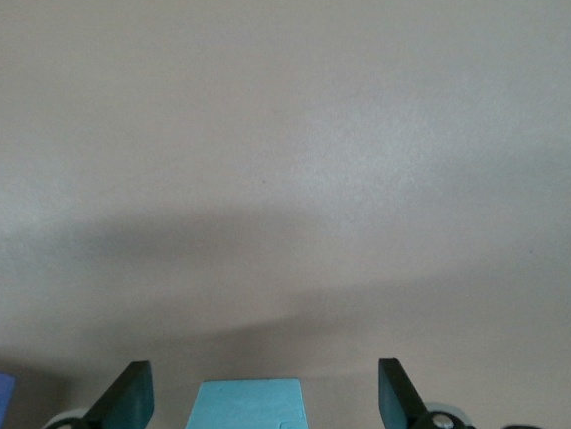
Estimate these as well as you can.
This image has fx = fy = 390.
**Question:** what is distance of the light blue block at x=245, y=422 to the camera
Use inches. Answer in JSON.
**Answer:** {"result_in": 7.7}

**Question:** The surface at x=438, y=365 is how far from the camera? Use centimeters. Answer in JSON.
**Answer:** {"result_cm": 24.6}

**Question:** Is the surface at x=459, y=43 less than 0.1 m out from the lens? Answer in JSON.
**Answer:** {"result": false}

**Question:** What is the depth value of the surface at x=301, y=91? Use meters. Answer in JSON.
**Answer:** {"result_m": 0.237}

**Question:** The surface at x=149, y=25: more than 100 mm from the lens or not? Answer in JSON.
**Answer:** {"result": true}

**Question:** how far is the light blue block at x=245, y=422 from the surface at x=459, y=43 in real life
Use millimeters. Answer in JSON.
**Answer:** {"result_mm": 255}

